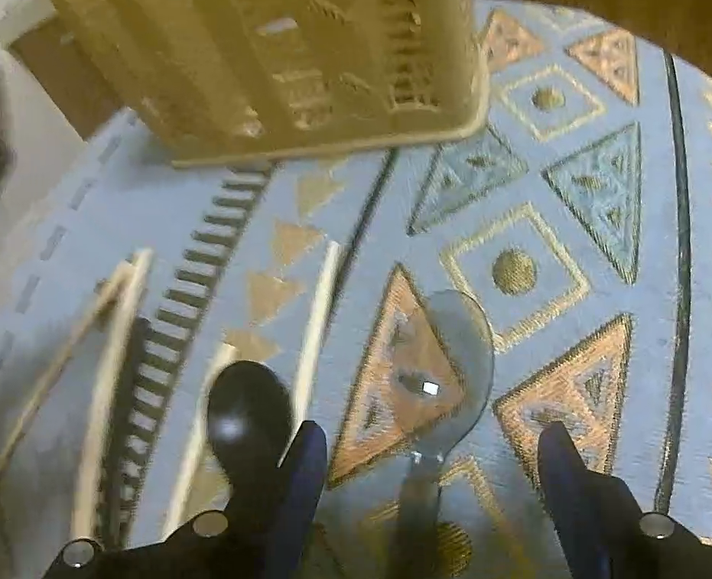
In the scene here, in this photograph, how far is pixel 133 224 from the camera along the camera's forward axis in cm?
25.4

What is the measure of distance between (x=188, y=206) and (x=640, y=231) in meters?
0.22

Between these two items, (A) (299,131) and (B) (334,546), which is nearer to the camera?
(B) (334,546)

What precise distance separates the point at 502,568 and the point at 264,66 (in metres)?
0.21

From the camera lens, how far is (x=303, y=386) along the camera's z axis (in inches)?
6.76

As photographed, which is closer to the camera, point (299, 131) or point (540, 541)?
point (540, 541)

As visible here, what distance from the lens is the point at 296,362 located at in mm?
177

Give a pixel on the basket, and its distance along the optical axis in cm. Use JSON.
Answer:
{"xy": [285, 0], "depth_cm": 15.3}

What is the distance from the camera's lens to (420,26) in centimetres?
15.8

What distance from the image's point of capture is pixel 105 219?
26.8 centimetres

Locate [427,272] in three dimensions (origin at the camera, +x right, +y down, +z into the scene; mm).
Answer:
(27, -7, 179)

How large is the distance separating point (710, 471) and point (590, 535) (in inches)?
3.32

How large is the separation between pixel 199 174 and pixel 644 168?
0.23 metres

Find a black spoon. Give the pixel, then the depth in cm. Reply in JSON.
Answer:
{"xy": [251, 413], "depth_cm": 15.9}

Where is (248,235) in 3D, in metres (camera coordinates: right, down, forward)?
(-0.051, -0.026, 0.217)

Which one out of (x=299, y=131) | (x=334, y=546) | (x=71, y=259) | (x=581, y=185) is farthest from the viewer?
(x=71, y=259)

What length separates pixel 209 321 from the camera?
200mm

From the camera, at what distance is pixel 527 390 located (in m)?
0.15

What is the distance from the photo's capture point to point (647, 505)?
4.53 inches
